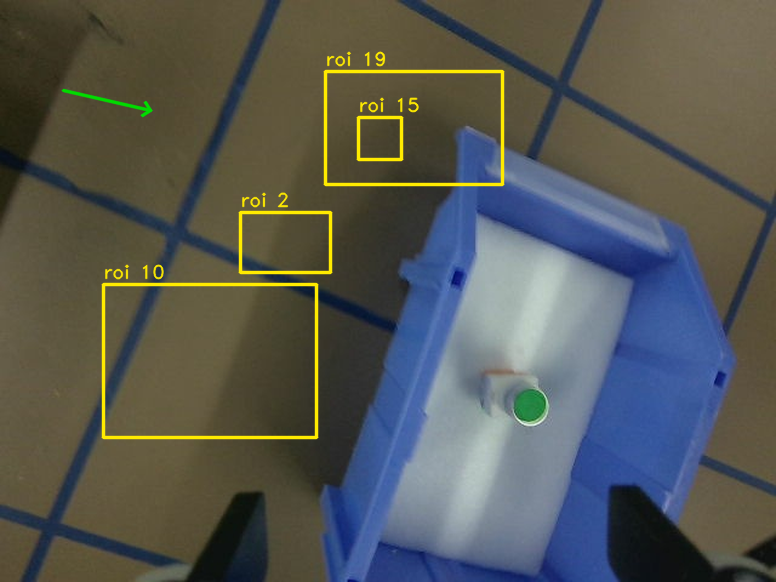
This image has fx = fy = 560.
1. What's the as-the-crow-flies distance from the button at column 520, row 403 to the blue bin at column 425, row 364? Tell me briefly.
Around 13.1 centimetres, point to point.
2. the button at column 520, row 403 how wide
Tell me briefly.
Around 2.7 centimetres, I'd say.
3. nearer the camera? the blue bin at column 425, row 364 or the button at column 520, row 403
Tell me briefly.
The blue bin is closer to the camera.
